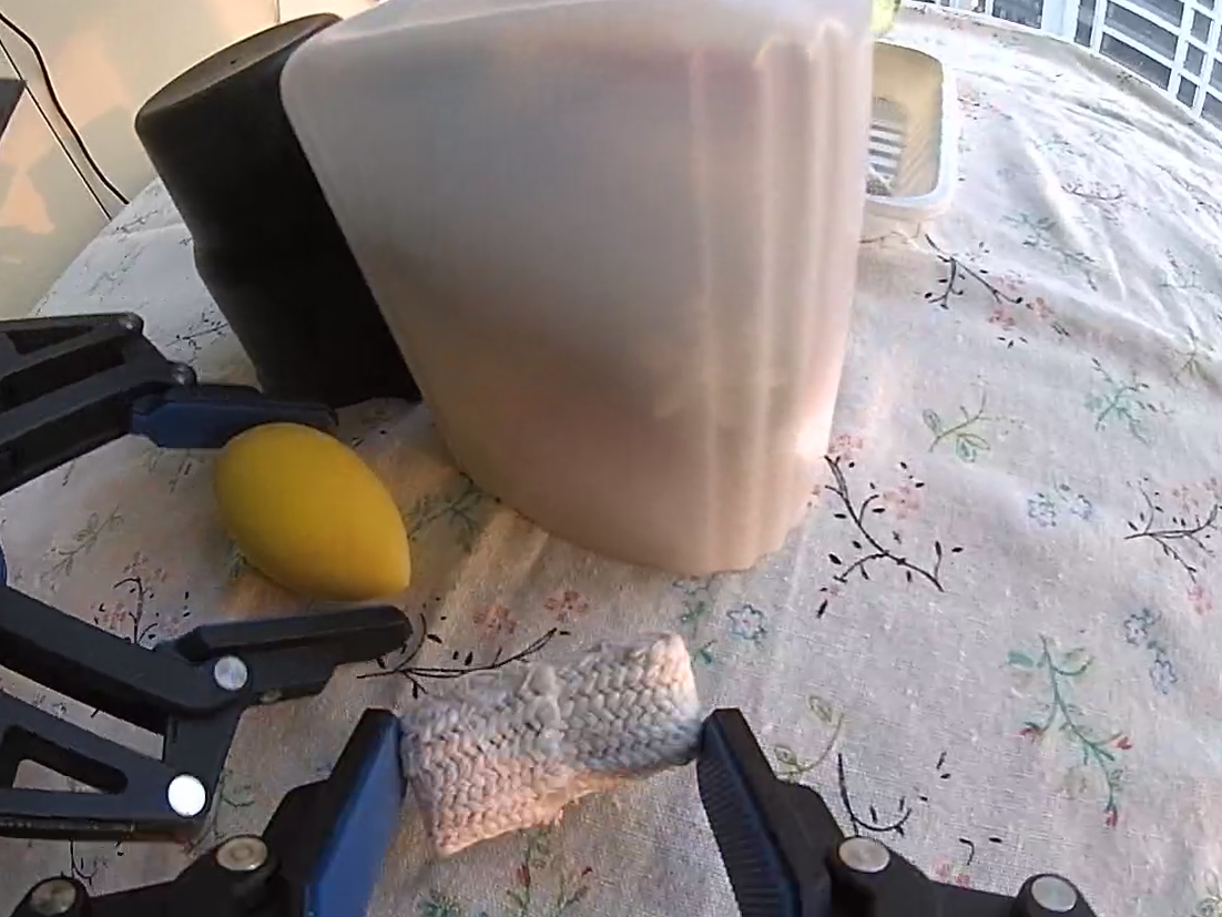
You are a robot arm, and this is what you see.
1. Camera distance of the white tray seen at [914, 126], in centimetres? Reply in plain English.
Seen from the camera, the white tray seen at [914, 126] lies at a depth of 25.3 cm.
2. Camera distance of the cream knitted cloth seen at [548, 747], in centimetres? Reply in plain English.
Seen from the camera, the cream knitted cloth seen at [548, 747] lies at a depth of 11.2 cm.
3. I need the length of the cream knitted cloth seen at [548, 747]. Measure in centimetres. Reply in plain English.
A ruler laid along the cream knitted cloth seen at [548, 747] would read about 5.3 cm.
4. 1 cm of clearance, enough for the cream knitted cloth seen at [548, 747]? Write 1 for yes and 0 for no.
0
